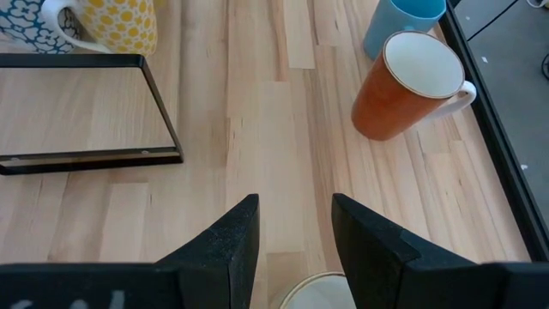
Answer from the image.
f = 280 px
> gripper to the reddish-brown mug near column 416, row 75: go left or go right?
I'd say right.
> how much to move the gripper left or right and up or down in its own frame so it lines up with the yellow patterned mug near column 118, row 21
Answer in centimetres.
It's 16.8 cm to the left and 8.5 cm up in the gripper's frame.
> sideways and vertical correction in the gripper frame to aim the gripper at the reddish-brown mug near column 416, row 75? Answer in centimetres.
In the gripper frame, pointing the fingers straight at the reddish-brown mug near column 416, row 75 calls for a shift of 14.1 cm to the right and 3.1 cm up.
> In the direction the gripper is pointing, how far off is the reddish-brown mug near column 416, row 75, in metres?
0.214 m along the approach axis.
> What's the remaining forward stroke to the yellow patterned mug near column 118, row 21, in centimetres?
Around 21.1 cm forward.
